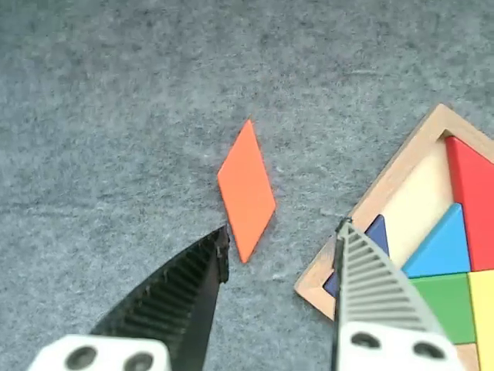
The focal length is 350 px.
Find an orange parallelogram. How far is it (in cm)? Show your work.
Pixel: (247, 189)
Opposite edges: (222, 198), (270, 184)
Size in the image = √((270 − 222)² + (198 − 184)²) = 50 px
Real size ≈ 2.6 cm
Distance from the camera = focal length × real size / size in the image = 350 × 2.6 / 50 = 18.2 cm
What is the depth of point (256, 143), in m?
0.182
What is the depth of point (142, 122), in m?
0.195
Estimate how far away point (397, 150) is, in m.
0.187
